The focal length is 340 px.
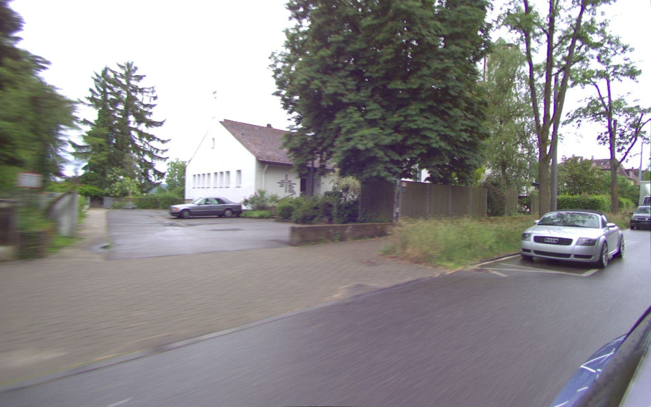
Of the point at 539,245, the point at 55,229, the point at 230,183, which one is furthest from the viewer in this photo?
the point at 230,183

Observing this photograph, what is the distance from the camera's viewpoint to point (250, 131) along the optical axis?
29.8 metres

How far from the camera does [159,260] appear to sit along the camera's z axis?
716 centimetres

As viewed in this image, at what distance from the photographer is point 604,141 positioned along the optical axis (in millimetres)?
26806

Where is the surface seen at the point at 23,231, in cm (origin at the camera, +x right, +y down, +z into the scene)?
(-603, 62, 682)

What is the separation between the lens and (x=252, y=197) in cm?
2361

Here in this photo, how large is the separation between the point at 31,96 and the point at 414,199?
12.8m

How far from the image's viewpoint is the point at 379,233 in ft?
40.0

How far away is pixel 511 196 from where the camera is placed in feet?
68.0

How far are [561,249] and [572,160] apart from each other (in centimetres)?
5924

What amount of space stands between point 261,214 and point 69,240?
13.1 m

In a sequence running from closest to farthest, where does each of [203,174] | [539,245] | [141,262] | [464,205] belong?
1. [141,262]
2. [539,245]
3. [464,205]
4. [203,174]

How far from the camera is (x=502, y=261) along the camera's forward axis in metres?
8.34

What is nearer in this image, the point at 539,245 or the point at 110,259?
the point at 110,259

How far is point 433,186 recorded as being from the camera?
594 inches

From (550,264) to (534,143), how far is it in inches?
778

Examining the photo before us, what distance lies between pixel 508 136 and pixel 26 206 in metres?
25.7

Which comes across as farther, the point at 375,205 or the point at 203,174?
the point at 203,174

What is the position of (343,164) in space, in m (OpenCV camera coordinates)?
(1.27, -1.91, 19.16)

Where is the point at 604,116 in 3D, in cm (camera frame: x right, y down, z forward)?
(2372, -666, 2817)

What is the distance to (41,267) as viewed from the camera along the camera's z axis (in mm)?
6092

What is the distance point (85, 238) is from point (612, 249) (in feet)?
47.9

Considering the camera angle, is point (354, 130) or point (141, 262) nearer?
point (141, 262)
